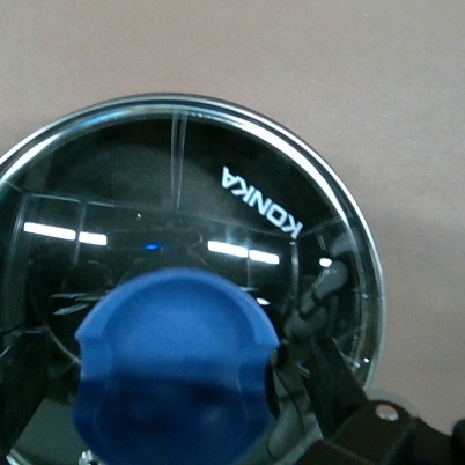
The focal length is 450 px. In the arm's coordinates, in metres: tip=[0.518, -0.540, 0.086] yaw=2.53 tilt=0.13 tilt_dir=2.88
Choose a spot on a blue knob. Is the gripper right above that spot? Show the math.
Blue knob: at (176, 344)
Going straight down, the gripper lands at: (179, 361)
Gap right in the image ≈ -0.002 m
Gap up in the image ≈ 0.020 m
Image right, in the arm's axes = (cos(yaw), sin(yaw)) = (cos(2.53), sin(2.53)) = (-0.819, 0.574)
Image up, in the arm's axes = (-sin(yaw), cos(yaw)) = (-0.574, -0.819)
Move = gap right * image right + gap up * image up = -0.002 * (-0.819, 0.574) + 0.020 * (-0.574, -0.819) = (-0.010, -0.018) m
Goal = tip + move = (0.518, -0.540) + (-0.010, -0.018) = (0.508, -0.558) m
Length of the move = sqrt((-0.010)^2 + (-0.018)^2) = 0.021 m
Lined up (within 0.02 m)? 0.021 >= 0.02, so no
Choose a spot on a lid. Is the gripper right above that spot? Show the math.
Lid: at (135, 186)
Going straight down, the gripper lands at: (179, 361)
Gap right in the image ≈ -0.014 m
Gap up in the image ≈ 0.063 m
Image right, in the arm's axes = (cos(yaw), sin(yaw)) = (cos(2.53), sin(2.53)) = (-0.819, 0.574)
Image up, in the arm's axes = (-sin(yaw), cos(yaw)) = (-0.574, -0.819)
Move = gap right * image right + gap up * image up = -0.014 * (-0.819, 0.574) + 0.063 * (-0.574, -0.819) = (-0.025, -0.060) m
Goal = tip + move = (0.518, -0.540) + (-0.025, -0.060) = (0.493, -0.600) m
Length of the move = sqrt((-0.025)^2 + (-0.060)^2) = 0.065 m
Lined up (within 0.02 m)? 0.065 >= 0.02, so no
